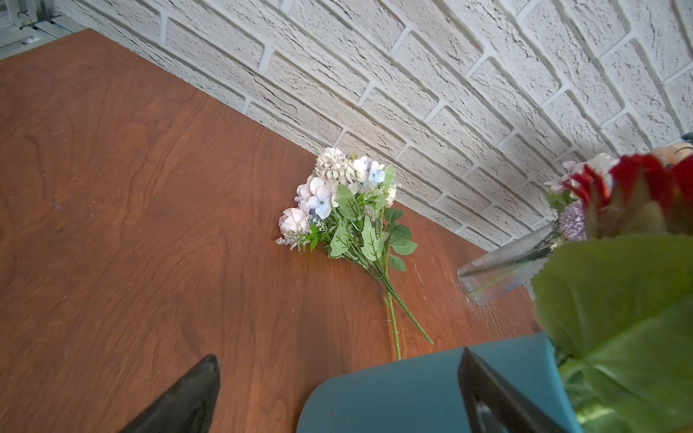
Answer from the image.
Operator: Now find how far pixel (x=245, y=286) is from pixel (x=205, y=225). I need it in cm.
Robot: 8.3 cm
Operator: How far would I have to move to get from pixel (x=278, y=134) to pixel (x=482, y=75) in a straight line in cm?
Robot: 38.0 cm
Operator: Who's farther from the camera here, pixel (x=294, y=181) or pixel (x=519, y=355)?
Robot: Pixel (x=294, y=181)
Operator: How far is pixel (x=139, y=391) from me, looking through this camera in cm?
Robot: 18.5 cm
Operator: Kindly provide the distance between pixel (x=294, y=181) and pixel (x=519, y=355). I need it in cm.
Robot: 36.4 cm
